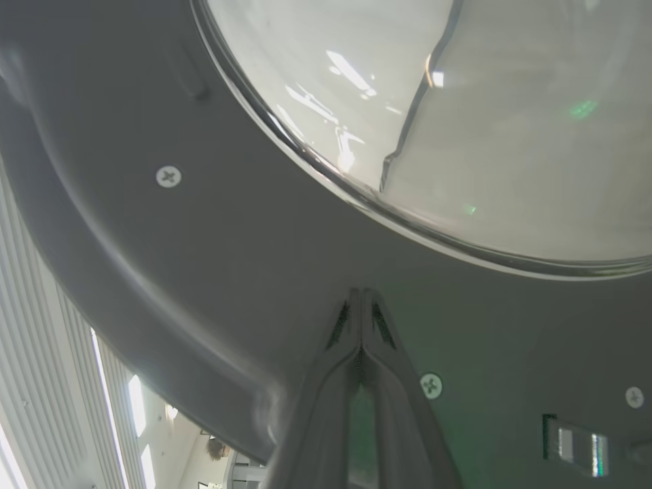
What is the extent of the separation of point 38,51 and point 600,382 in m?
0.209

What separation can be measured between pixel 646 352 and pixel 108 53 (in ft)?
0.685

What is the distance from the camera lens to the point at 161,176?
0.354ft

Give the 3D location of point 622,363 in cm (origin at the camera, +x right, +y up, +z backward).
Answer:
(10.5, -4.2, -10.6)

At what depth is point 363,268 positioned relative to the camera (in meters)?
0.103

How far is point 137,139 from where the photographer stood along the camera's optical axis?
108 millimetres

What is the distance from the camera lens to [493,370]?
100 mm

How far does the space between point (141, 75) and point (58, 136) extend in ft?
0.113

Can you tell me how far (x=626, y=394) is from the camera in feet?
0.348

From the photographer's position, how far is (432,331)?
0.332 ft

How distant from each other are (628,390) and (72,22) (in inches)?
8.81

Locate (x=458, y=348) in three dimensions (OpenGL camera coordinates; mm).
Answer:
(42, -33, -102)

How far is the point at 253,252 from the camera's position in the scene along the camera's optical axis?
103mm

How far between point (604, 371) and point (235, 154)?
0.144m

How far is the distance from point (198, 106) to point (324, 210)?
5.1 cm

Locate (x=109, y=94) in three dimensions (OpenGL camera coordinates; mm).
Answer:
(-66, 45, -108)

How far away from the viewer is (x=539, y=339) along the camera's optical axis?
103 millimetres

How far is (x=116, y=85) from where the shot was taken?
10.9 cm
